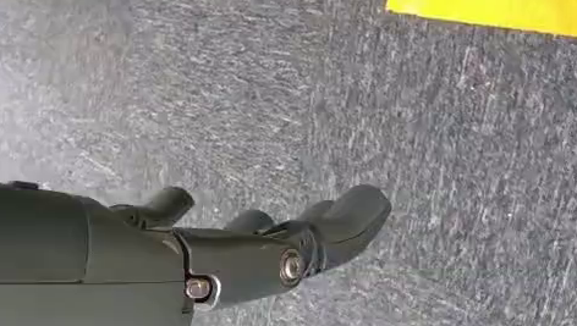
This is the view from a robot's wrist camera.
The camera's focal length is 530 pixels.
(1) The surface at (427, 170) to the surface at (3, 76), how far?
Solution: From the surface at (427, 170) to the surface at (3, 76) it is 147.3 centimeters.
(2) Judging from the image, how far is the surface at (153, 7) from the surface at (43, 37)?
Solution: The estimated distance from the surface at (43, 37) to the surface at (153, 7) is 54.0 centimeters.
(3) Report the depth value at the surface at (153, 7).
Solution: The surface at (153, 7) appears at a camera distance of 101.4 centimeters.
